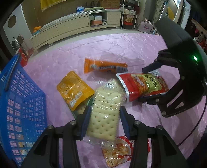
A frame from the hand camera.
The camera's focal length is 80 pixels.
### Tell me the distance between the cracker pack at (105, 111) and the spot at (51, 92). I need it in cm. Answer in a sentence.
That's roughly 15.1 centimetres.

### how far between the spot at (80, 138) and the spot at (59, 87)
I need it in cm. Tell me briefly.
About 14.5 centimetres apart.

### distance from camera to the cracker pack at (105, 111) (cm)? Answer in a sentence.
Its depth is about 10.9 centimetres.

